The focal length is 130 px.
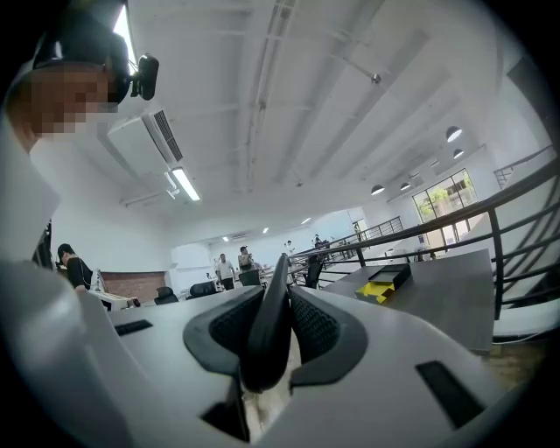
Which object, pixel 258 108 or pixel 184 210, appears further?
pixel 184 210

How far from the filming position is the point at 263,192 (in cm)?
521.1

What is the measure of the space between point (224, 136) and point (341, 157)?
4438 mm

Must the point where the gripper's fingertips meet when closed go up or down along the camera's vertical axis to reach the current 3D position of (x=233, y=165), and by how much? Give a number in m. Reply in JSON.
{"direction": "up", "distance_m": 1.743}

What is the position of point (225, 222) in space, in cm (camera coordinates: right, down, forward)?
(-190.5, -7.8, 467.4)

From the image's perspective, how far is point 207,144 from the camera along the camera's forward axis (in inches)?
101.80

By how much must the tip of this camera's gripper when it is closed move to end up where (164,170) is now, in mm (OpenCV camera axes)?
(-2045, -1045, 1765)

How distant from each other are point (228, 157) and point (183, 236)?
3180 mm

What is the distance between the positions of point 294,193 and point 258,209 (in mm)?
1716

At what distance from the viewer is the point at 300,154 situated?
163.96 inches

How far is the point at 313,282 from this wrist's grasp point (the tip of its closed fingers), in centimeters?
229.8

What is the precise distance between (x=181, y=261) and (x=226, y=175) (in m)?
3.606

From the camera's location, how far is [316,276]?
2.162 metres

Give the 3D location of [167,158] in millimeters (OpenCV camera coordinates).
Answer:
(-1914, -1153, 1781)

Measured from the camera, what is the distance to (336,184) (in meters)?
6.247

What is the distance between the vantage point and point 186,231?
4.228m

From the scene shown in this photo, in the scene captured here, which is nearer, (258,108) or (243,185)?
(258,108)

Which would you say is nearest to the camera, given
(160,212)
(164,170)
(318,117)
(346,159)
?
(164,170)

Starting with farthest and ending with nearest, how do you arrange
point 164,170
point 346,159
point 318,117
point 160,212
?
point 346,159 → point 160,212 → point 318,117 → point 164,170

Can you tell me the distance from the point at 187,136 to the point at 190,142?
0.168m

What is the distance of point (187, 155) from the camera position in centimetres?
260.5

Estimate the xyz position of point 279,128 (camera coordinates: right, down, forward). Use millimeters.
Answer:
(55, -2409, 2879)

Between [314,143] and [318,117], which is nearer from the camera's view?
[318,117]

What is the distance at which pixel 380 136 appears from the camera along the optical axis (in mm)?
3648

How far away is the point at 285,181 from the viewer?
5.345 metres

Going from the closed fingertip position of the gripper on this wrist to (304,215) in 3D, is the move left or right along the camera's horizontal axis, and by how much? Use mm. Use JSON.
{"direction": "right", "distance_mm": 1189}

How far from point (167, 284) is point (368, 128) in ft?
27.541
